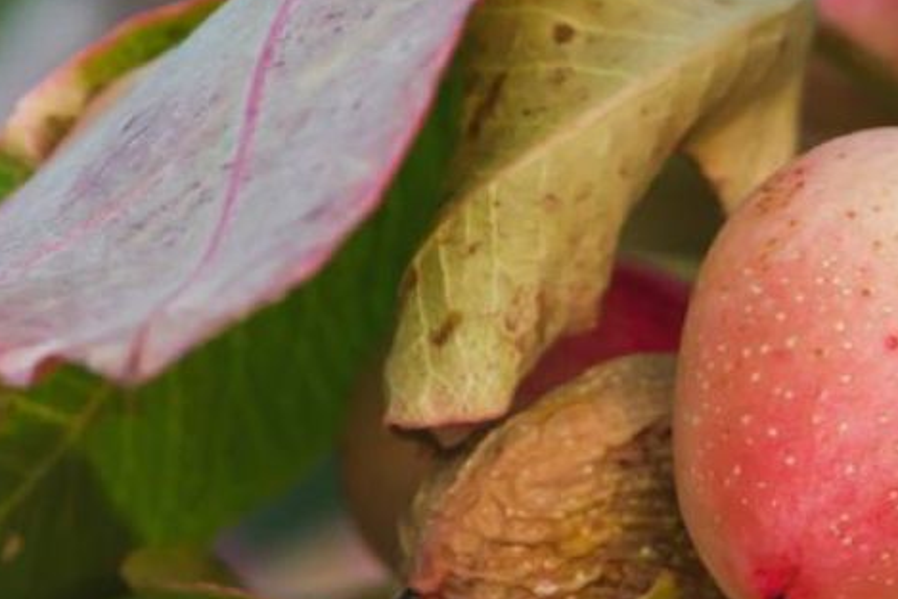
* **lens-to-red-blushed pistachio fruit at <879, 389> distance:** 0.194 metres
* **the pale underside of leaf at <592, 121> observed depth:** 0.204 metres
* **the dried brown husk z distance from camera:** 0.201 metres
